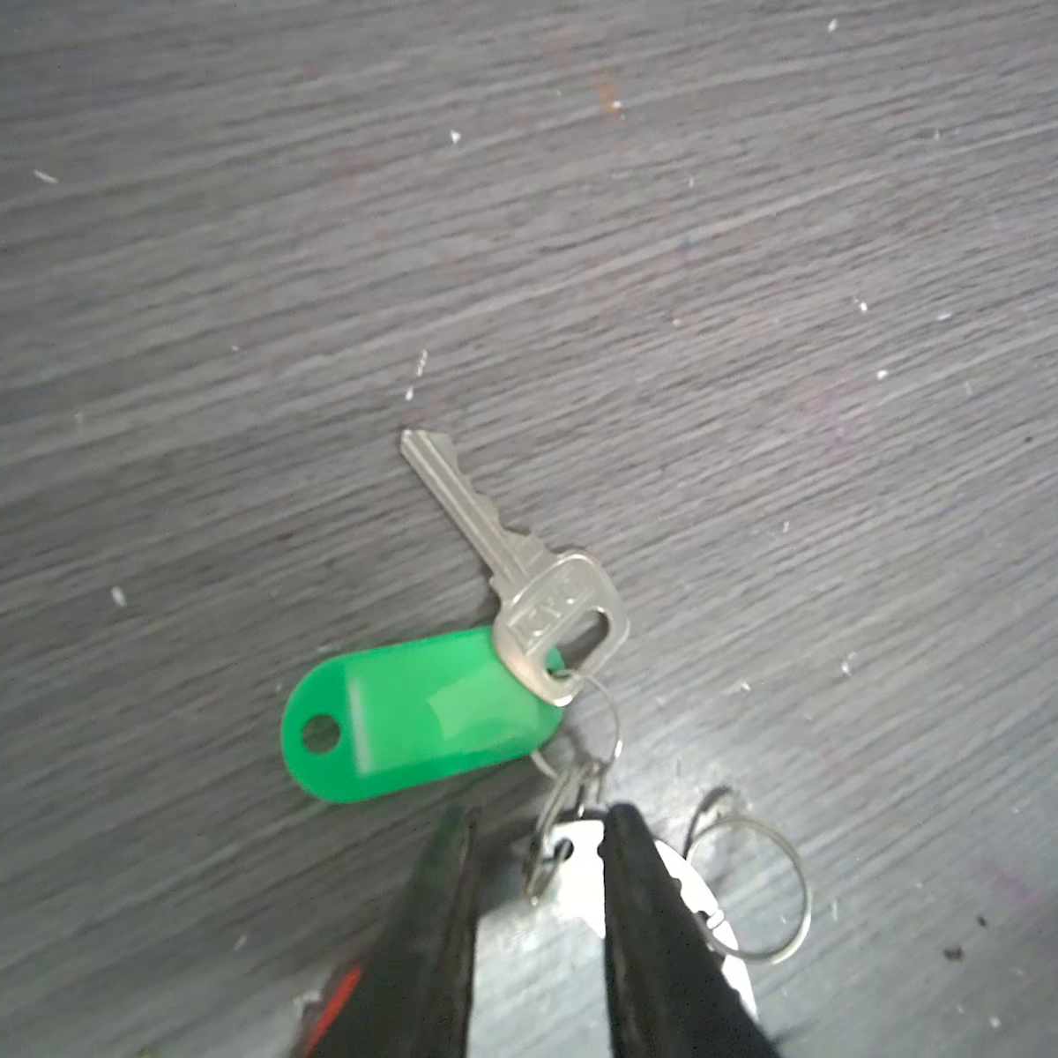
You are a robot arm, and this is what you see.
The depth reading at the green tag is 10cm.
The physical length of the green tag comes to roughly 4cm.
